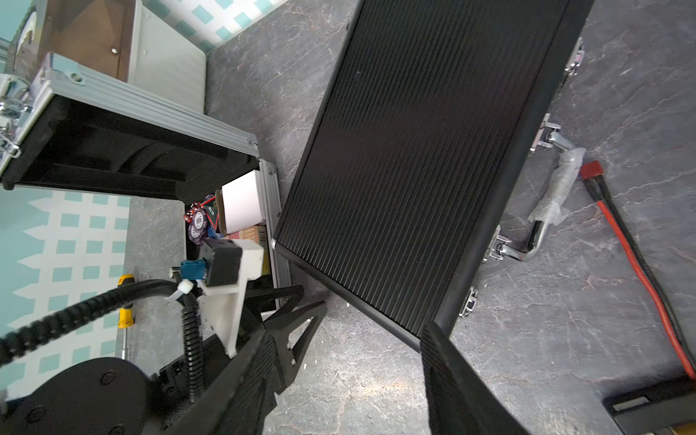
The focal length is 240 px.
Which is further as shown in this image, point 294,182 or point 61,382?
point 294,182

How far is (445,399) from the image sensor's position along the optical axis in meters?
0.07

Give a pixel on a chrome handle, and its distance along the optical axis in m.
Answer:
(538, 233), 0.214 m

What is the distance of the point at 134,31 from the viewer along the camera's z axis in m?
0.40

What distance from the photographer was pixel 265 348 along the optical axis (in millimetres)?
101

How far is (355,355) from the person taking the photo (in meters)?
0.29

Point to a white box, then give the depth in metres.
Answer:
(241, 203), 0.351 metres

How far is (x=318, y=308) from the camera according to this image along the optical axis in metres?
0.28

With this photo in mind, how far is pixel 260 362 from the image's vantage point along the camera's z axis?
0.10m

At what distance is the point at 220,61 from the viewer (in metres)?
0.50

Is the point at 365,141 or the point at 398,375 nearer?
the point at 365,141

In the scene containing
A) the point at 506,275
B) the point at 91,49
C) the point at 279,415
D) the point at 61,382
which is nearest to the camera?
the point at 61,382

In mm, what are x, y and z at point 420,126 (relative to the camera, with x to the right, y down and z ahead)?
(69, -71, 217)

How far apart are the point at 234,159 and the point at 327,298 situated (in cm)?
25.2

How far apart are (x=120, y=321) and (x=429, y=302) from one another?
664mm

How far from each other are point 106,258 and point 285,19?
71.7 cm

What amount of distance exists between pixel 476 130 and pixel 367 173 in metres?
0.10

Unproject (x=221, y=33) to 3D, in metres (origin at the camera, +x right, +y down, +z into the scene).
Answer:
(-0.264, -0.360, 0.529)

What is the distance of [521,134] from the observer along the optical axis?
182 mm
